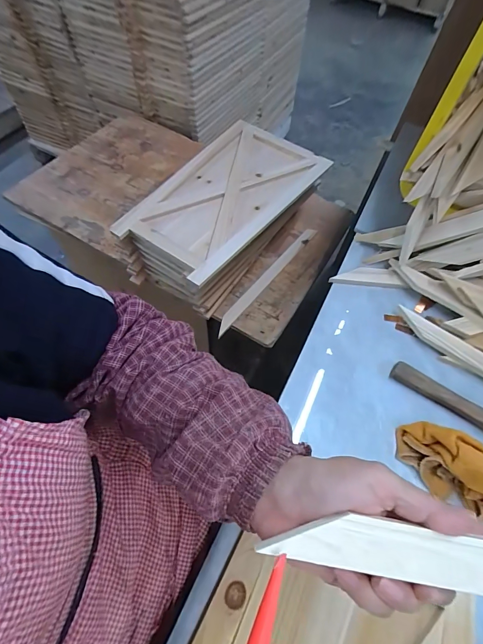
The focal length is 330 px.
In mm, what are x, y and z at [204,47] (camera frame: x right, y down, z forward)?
(-110, -815, 1000)

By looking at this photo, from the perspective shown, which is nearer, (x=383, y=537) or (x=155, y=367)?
(x=383, y=537)

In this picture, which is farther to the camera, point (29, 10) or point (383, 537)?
point (29, 10)

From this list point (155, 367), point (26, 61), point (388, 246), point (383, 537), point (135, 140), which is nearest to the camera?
point (383, 537)

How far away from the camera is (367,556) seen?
17.8 centimetres

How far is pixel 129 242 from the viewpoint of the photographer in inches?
26.77

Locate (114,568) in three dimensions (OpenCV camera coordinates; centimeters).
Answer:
(-11.8, 22.9, 30.1)

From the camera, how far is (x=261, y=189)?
70.4 cm

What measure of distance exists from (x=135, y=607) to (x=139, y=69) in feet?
4.358

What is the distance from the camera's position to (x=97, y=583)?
285mm

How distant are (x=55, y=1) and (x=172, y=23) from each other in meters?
0.427

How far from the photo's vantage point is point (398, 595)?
17.7 cm

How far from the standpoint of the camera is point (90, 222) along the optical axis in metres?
0.868

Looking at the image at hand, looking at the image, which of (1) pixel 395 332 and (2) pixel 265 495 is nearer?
(2) pixel 265 495

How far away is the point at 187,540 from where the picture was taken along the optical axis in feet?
1.197

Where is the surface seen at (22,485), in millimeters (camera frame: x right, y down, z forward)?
(-121, 90, 179)

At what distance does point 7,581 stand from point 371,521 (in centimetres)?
18.9

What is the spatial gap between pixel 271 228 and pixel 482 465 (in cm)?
63.9

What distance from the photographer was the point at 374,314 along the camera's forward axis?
0.477 metres

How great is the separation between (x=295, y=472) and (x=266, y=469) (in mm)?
18

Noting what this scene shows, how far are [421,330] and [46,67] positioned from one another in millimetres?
1563

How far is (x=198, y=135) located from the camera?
114.7 centimetres

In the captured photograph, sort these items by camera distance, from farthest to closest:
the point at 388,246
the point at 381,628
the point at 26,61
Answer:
the point at 26,61, the point at 388,246, the point at 381,628
